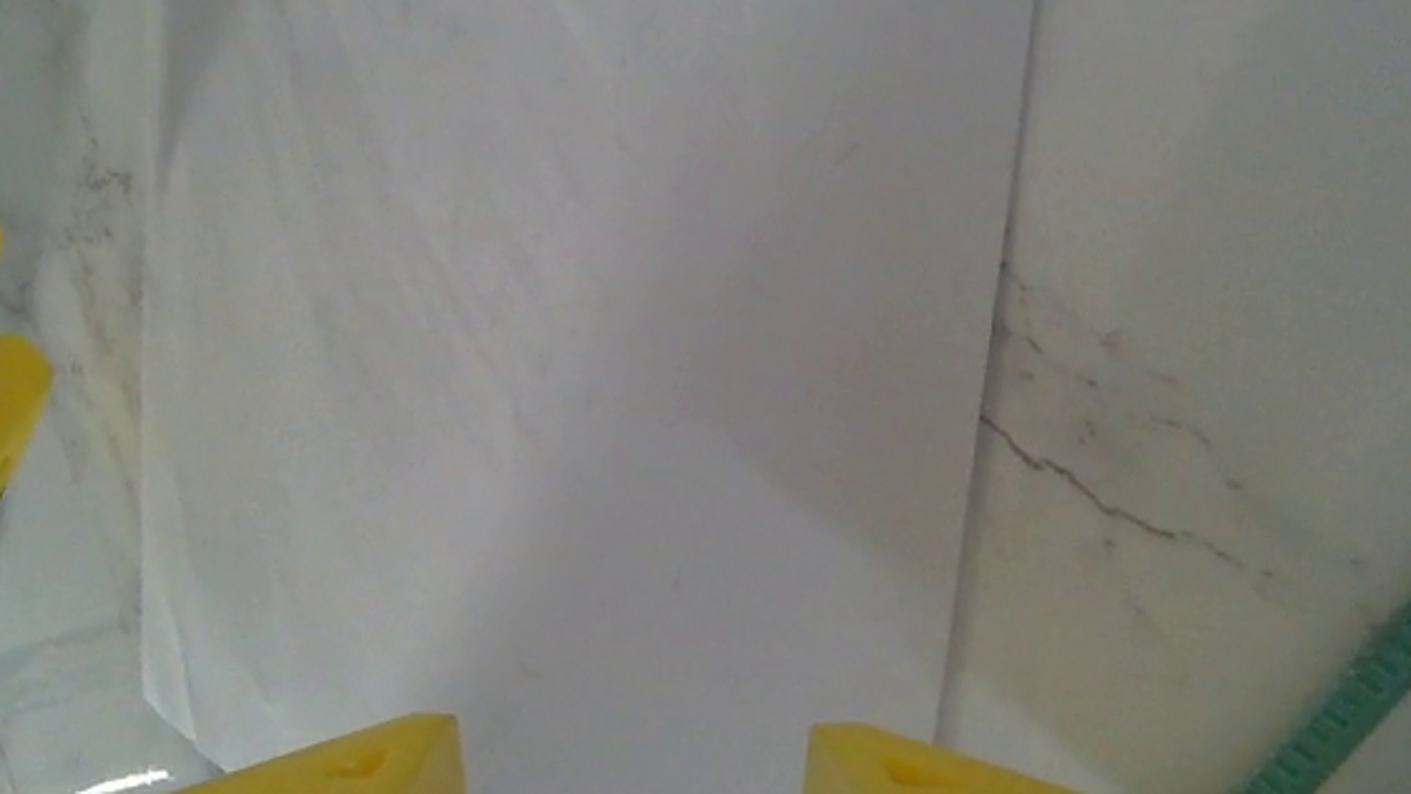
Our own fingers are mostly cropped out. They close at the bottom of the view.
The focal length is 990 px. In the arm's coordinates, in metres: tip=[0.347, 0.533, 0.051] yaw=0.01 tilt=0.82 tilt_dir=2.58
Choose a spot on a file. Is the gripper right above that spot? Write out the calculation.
File: pixel (581, 277)
Where the gripper would land: (821, 685)
Error right in the picture ≈ -0.037 m
Error up in the picture ≈ 0.050 m
Picture right, in the arm's axes = (cos(yaw), sin(yaw)) = (cos(0.01), sin(0.01)) = (1.000, 0.010)
Picture up, in the arm's axes = (-sin(yaw), cos(yaw)) = (-0.010, 1.000)
Move = error right · picture right + error up · picture up = -0.037 · (1.000, 0.010) + 0.050 · (-0.010, 1.000) = (-0.037, 0.050) m
New position = tip + move = (0.347, 0.533) + (-0.037, 0.050) = (0.310, 0.583) m
Distance to move = √((-0.037)² + 0.050²) = 0.062 m
Lined up (within 0.02 m)? 0.062 ≥ 0.02, so no
